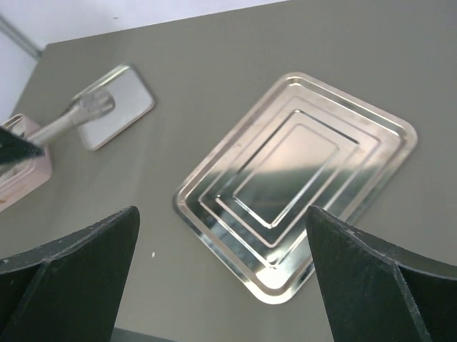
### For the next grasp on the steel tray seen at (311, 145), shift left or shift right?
Right.

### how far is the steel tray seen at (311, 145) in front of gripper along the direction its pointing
10.1 inches.

